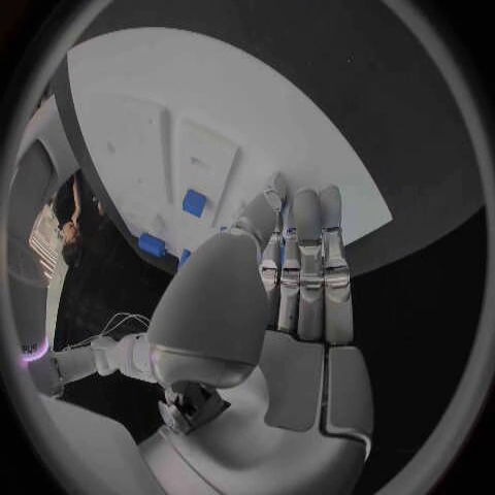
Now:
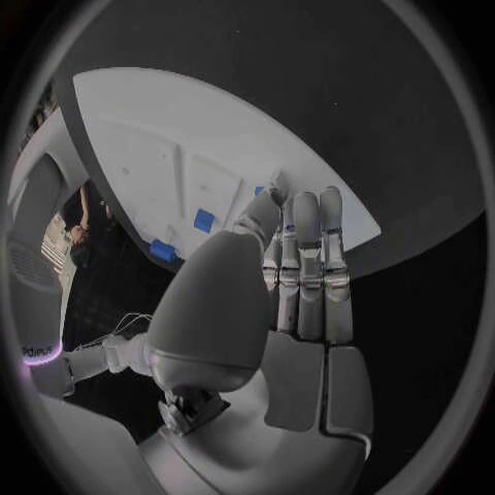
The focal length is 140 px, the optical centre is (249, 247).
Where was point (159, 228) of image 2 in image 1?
[147, 218]
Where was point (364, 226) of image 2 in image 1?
[374, 211]
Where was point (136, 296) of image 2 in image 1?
[127, 296]
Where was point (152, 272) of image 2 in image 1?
[143, 272]
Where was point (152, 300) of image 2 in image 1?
[143, 299]
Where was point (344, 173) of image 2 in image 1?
[357, 146]
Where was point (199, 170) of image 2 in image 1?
[190, 137]
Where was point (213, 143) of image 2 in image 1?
[208, 105]
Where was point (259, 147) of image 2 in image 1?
[261, 108]
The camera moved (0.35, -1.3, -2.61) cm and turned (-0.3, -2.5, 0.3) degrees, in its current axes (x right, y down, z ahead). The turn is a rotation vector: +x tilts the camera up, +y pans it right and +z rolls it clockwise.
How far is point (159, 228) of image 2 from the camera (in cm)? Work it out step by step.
In image 1: (147, 218)
Lens distortion: too large to triangulate
Estimated depth ≈ 26.0 cm
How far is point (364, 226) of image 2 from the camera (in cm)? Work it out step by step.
In image 1: (374, 211)
Lens distortion: too large to triangulate
Estimated depth ≈ 13.4 cm
